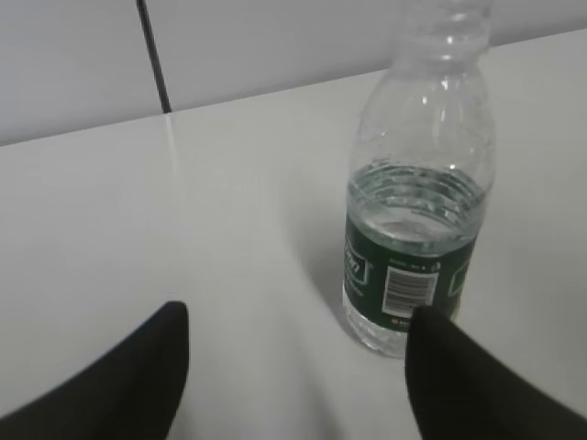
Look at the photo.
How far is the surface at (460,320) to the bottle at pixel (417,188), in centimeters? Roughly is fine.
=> 10
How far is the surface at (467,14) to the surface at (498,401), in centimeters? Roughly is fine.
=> 58
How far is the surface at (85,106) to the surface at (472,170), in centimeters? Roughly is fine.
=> 37
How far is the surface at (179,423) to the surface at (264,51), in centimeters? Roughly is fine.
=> 38
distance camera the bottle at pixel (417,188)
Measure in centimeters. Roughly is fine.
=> 19
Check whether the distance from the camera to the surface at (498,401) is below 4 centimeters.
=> no
